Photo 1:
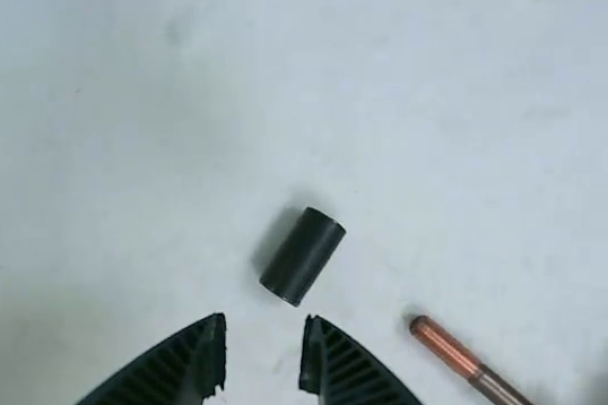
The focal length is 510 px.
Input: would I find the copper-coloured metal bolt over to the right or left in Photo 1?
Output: right
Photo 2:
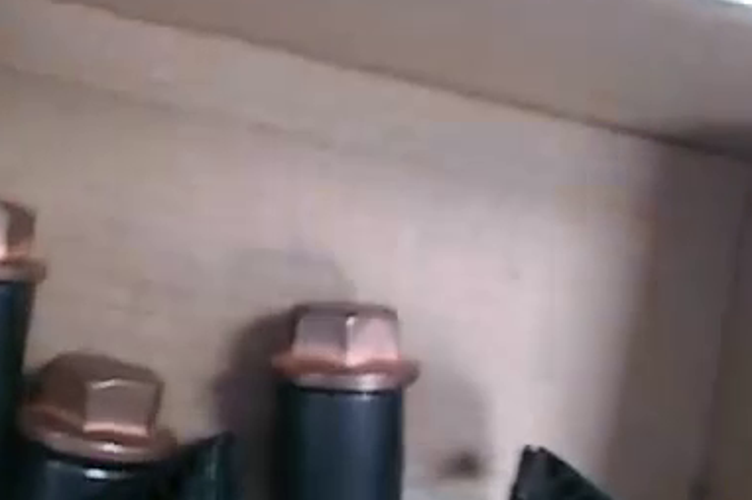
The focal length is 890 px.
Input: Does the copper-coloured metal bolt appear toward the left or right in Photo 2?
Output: left
